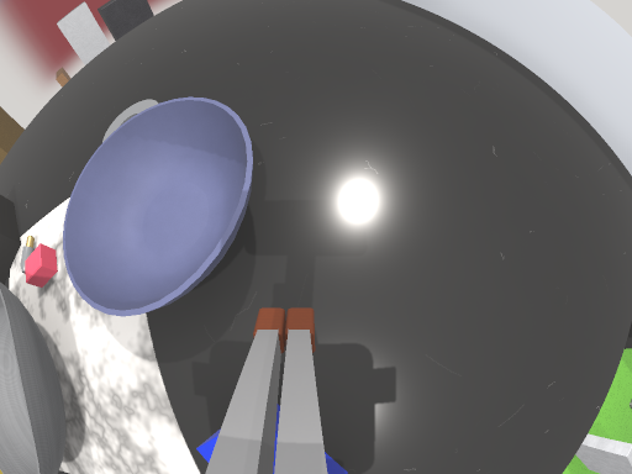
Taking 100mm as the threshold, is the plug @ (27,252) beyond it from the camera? yes
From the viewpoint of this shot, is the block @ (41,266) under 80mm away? no
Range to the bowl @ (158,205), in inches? roughly 6.6in
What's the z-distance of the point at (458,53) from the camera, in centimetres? roughly 23.0cm
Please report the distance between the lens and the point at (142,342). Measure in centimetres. roughly 13.9cm
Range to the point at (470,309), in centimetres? roughly 13.9cm
